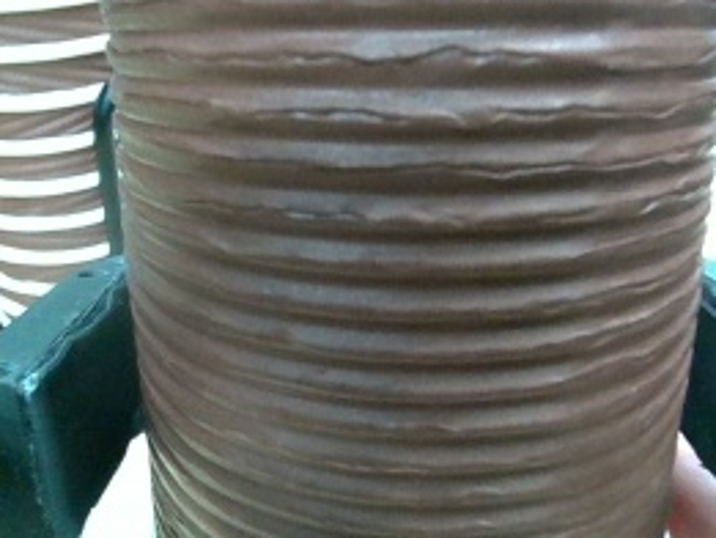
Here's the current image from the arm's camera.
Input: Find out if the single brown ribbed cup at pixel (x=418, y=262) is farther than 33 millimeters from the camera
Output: Yes.
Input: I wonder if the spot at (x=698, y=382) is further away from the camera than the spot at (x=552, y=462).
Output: Yes.
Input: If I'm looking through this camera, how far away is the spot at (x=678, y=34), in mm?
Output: About 51 millimeters.
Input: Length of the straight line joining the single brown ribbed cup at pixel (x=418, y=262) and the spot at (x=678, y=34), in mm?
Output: About 30 millimeters.
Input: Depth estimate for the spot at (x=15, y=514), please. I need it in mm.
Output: About 67 millimeters.
